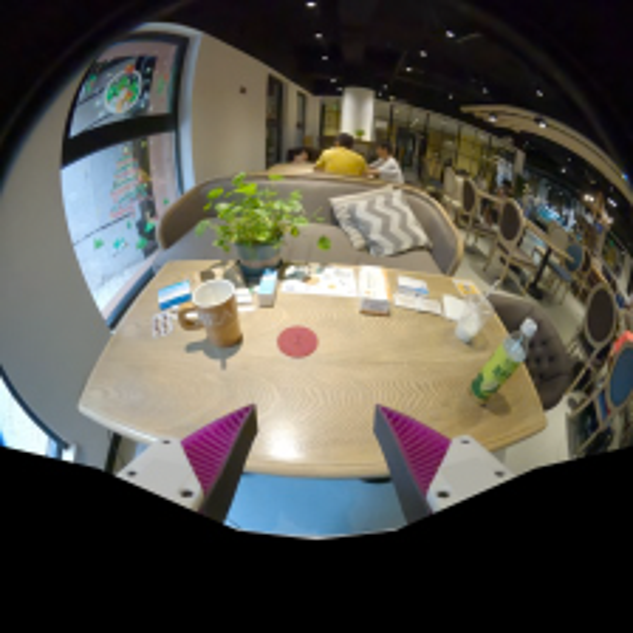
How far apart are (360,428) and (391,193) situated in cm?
142.6

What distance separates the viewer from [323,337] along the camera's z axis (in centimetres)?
55.9

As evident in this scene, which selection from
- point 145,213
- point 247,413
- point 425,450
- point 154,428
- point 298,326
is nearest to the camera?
point 425,450

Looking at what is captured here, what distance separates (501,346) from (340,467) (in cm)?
37.2

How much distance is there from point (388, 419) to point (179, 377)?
1.528 feet

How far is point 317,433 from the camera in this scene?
390 millimetres

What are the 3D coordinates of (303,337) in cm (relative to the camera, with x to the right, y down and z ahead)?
(-3.2, 5.1, 55.6)

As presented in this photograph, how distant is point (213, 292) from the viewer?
19.25 inches

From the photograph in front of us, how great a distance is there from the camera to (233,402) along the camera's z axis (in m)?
0.42

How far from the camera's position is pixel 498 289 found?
7.406 ft

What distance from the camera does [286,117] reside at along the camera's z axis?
3.49m

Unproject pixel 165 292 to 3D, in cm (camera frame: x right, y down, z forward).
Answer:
(-43.9, -6.5, 61.0)

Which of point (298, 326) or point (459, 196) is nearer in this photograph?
point (298, 326)

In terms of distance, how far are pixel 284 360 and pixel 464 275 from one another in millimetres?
2541

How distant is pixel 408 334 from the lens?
58.1 centimetres

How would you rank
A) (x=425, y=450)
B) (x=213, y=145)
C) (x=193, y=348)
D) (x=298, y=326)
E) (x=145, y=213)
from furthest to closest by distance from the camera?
1. (x=213, y=145)
2. (x=145, y=213)
3. (x=298, y=326)
4. (x=193, y=348)
5. (x=425, y=450)

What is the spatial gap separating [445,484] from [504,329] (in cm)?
77.9

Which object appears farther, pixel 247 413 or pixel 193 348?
pixel 193 348

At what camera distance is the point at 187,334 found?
534 millimetres

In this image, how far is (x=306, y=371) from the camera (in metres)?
0.49

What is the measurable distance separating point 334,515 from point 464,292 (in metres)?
0.96

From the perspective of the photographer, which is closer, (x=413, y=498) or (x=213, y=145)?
(x=413, y=498)

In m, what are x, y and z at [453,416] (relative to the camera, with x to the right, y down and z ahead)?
(0.273, 0.205, 0.412)
